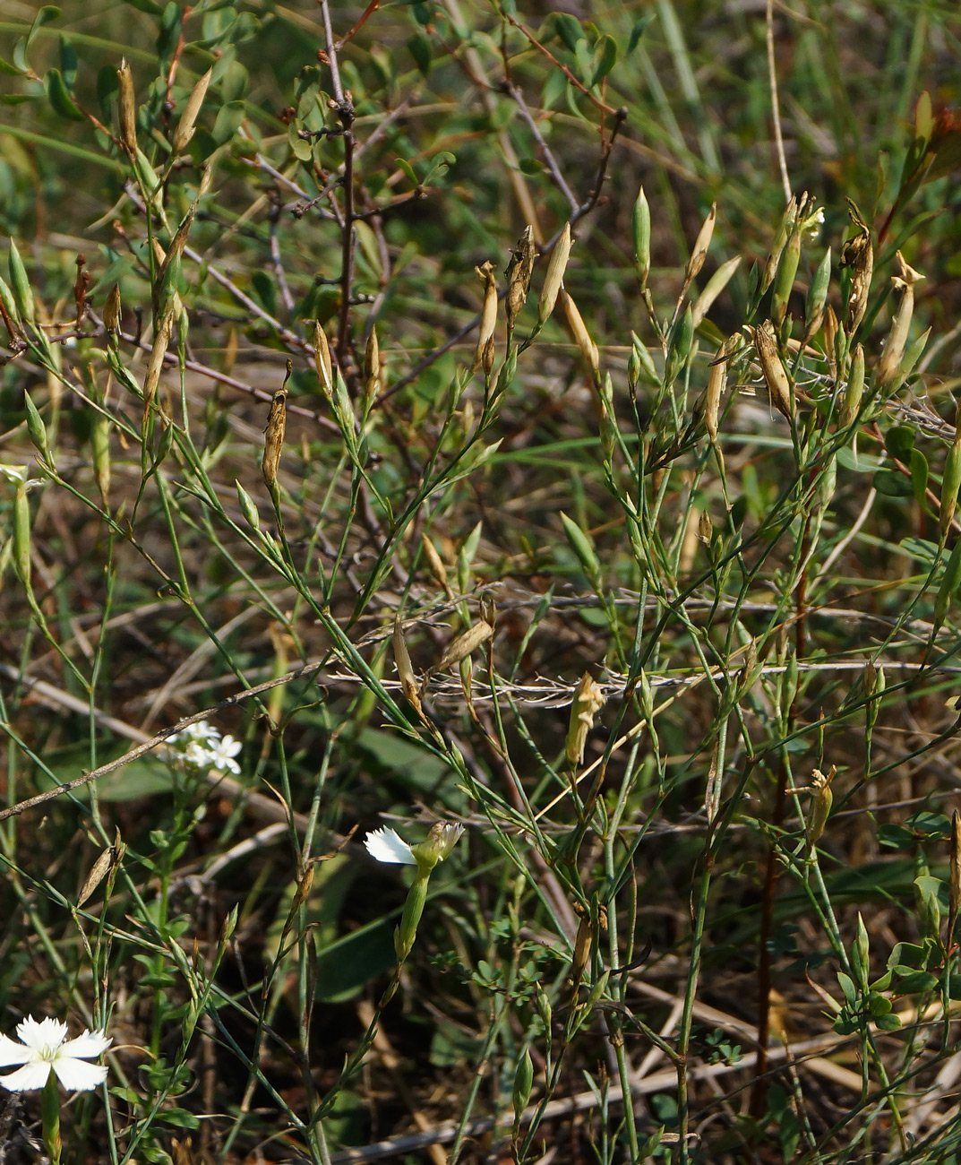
<question>Please identify which of the spot at (377, 888) and the small white flower cluster at pixel (206, 748) is nearest the camera.</question>
<answer>small white flower cluster at pixel (206, 748)</answer>
<question>Of the green seed pod at pixel (21, 535) and the spot at (864, 921), which one is farther from the camera?</question>
<answer>spot at (864, 921)</answer>
<question>which one is more distant the spot at (138, 781) or the white fringed flower at pixel (417, 853)</question>
<answer>spot at (138, 781)</answer>
<question>How far is it from the white fringed flower at pixel (417, 853) over to the spot at (929, 137) in m? Just the number.</question>
<answer>0.190</answer>
<question>Are the camera and the dried seed capsule at pixel (898, 324) separated by more than 0.19 m? (yes/no)</question>
<answer>yes</answer>
<question>Give me the depth of the spot at (929, 137). Use m. Just the number.</question>
<answer>0.369</answer>
